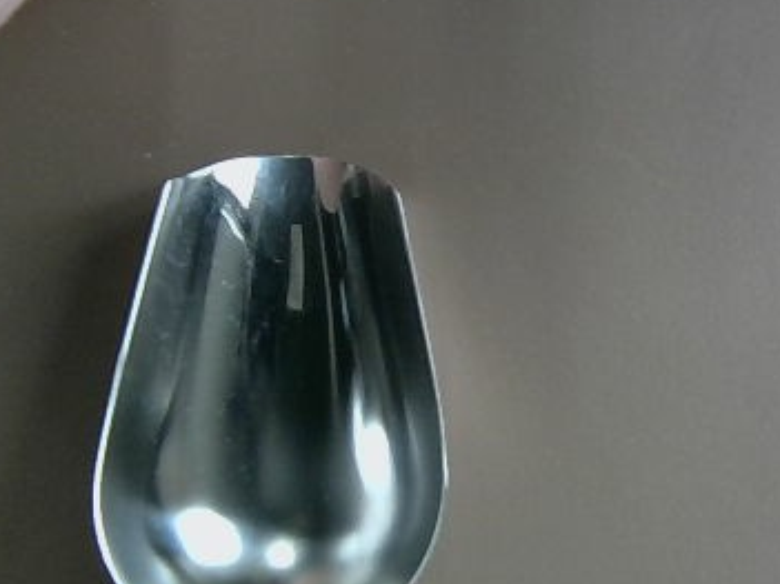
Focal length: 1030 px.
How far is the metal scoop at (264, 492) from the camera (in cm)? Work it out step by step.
True span ≈ 9.7 cm
Edges: (99, 457), (436, 529)
Apparent span = √((436 − 99)² + (529 − 457)²) = 345 px
Depth = focal length × true span / apparent span = 1030 × 9.7 / 345 = 29.0 cm
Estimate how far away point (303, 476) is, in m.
0.306
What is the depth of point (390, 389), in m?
0.307
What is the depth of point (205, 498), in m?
0.300
